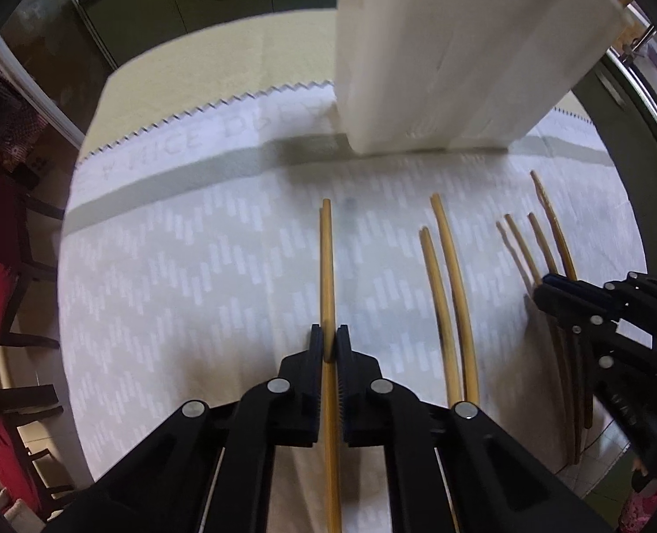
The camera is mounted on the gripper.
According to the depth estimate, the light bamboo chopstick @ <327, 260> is 5 in from the camera.
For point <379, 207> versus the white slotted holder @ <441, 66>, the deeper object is point <379, 207>.
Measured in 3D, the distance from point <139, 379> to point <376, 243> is 6 in.
